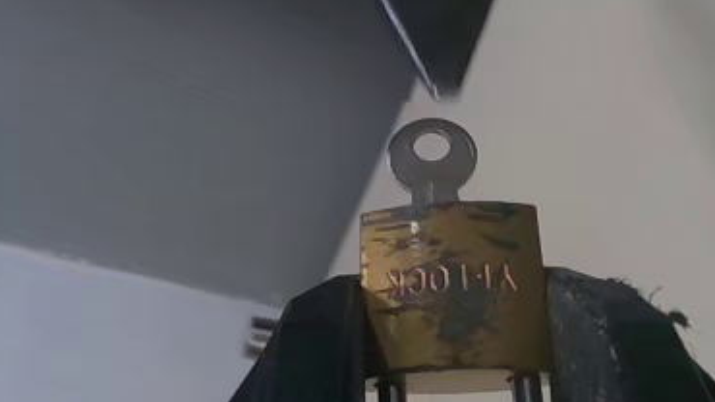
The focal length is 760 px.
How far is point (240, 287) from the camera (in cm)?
83.9
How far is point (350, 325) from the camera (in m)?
0.085
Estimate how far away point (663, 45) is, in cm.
28.2
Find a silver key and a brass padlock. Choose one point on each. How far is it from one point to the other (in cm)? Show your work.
Silver key: at (433, 161), depth ≈ 10.9 cm
Brass padlock: at (453, 294), depth ≈ 9.2 cm
Difference in the image plane ≈ 1.8 cm
Depth difference = 10.9 - 9.2 = 1.7 cm
Straight-line distance = √(difference in the image plane² + depth difference²) = √(1.8² + 1.7²) = 2.5 cm
